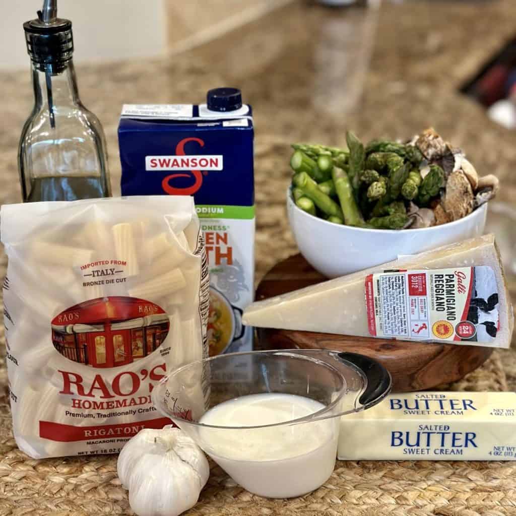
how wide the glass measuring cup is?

0.091 metres

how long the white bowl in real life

0.129 metres

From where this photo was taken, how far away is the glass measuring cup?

0.688 metres

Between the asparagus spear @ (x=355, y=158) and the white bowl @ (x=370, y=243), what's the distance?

0.071 metres

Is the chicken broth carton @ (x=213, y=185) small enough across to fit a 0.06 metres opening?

Nope

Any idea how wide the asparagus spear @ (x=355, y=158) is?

0.012 metres

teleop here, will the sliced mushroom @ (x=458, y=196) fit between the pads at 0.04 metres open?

Yep

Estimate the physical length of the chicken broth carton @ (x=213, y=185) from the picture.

0.186 metres

